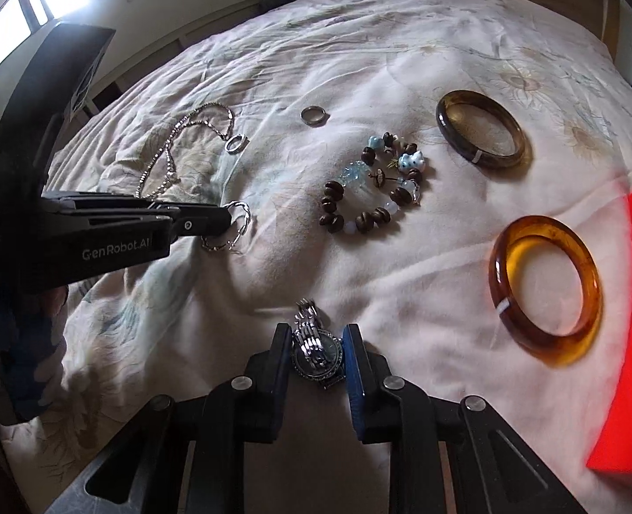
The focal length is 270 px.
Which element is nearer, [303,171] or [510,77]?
[303,171]

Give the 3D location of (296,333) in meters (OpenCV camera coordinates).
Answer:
(-0.009, 0.035, 0.123)

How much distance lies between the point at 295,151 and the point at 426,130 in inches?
3.75

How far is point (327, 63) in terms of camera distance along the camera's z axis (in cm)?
24.5

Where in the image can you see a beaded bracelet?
(371, 220)

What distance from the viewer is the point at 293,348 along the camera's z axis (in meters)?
0.116

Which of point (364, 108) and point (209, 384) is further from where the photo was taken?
point (364, 108)

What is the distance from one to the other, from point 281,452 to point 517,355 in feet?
0.375

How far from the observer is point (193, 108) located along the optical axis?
9.44 inches

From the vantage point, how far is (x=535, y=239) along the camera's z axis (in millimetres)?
117

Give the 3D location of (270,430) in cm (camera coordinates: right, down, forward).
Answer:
(-1.3, 4.8, 6.3)

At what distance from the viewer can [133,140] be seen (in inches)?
10.71

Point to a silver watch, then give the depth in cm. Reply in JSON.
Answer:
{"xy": [317, 351], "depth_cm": 11.5}

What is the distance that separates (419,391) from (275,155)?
0.571 feet

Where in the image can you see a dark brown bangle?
[498,155]

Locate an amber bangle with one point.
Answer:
(542, 346)

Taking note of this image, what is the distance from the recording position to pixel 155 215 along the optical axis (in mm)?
105

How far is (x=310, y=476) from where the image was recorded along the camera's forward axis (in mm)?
87

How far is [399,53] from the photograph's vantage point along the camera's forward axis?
241 millimetres

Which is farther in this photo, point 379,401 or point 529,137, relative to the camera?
point 529,137

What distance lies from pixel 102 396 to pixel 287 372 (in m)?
0.115
